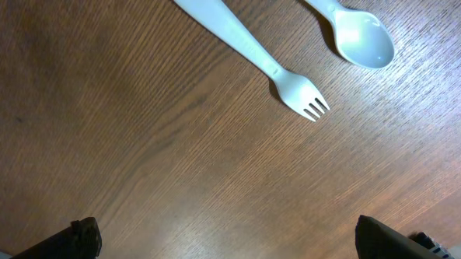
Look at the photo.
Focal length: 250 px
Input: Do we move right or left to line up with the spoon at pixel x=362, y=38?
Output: Right.
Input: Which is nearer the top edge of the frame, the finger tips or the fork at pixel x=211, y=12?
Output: The fork at pixel x=211, y=12.
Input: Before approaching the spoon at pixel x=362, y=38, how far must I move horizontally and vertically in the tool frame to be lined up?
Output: Right 10.4cm, up 6.2cm.
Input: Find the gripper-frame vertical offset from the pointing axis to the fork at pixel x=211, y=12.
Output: Up 7.9cm.
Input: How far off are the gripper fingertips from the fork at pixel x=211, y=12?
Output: 14.9cm.
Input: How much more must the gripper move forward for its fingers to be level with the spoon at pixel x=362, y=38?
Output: 12.8cm.
